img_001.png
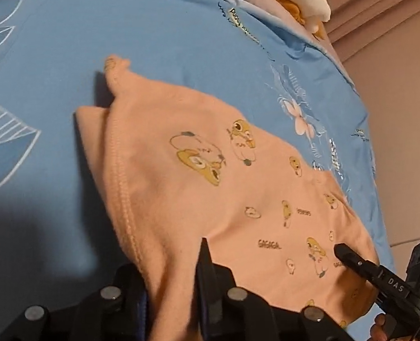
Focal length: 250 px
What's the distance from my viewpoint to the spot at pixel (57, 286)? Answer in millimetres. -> 95 millimeters
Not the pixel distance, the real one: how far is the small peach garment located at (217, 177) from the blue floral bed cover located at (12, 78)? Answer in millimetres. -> 147 millimeters
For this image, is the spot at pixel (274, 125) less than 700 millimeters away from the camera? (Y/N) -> Y
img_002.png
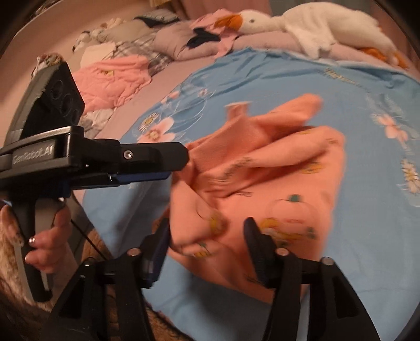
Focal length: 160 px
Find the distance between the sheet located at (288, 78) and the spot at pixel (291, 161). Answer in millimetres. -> 310 millimeters
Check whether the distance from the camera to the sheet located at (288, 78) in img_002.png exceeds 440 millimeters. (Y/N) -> N
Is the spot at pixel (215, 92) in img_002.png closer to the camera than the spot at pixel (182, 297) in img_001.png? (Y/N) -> N
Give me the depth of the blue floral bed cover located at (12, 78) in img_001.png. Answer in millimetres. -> 114 millimeters
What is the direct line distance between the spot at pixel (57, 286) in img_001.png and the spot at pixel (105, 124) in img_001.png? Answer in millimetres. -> 89 millimeters
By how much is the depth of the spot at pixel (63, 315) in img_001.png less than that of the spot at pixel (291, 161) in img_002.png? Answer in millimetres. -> 69 millimeters
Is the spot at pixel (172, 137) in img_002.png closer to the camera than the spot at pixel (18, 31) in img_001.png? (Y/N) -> N
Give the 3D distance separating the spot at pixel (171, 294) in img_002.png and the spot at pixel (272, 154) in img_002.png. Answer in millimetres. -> 183 millimeters
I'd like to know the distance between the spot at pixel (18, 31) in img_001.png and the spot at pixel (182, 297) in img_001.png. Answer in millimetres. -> 205 millimeters
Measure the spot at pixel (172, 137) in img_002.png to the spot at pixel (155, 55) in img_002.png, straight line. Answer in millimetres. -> 776 millimeters
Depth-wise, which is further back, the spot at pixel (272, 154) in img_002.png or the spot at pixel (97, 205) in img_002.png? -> the spot at pixel (97, 205) in img_002.png
